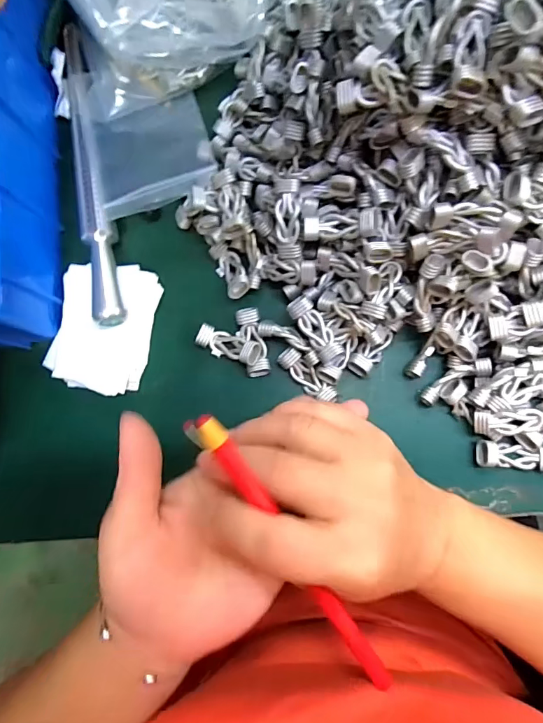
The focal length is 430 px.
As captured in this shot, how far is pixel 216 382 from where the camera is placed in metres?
0.286

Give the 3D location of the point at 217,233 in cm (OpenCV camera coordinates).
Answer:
(-3.4, -8.0, 26.7)

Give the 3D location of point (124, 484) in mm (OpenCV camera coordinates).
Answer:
(-67, 56, 194)

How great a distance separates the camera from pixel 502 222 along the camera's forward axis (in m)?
0.220

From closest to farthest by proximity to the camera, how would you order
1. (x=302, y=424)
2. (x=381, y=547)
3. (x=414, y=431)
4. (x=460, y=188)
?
(x=381, y=547) < (x=302, y=424) < (x=460, y=188) < (x=414, y=431)

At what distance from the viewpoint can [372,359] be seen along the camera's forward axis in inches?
10.71

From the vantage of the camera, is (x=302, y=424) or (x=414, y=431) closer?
(x=302, y=424)

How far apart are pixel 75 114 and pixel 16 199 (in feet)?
0.320

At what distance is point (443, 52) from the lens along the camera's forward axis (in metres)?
0.202

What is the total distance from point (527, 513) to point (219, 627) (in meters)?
0.190

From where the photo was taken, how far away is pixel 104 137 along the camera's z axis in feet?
0.993

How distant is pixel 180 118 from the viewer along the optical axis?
1.033 ft

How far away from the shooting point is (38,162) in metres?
0.286

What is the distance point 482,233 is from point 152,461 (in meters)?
0.201

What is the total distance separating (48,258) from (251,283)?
14.0 centimetres

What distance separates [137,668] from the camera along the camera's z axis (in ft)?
0.693

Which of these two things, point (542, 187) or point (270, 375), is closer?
point (542, 187)

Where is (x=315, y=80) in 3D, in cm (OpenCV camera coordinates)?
(2.6, -16.2, 24.6)

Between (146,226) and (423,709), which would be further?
(146,226)

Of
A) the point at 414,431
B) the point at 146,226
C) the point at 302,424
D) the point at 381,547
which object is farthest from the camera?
the point at 146,226

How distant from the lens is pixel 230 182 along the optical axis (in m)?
0.269

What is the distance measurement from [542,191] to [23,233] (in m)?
0.293

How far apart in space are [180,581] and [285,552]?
6.9 centimetres
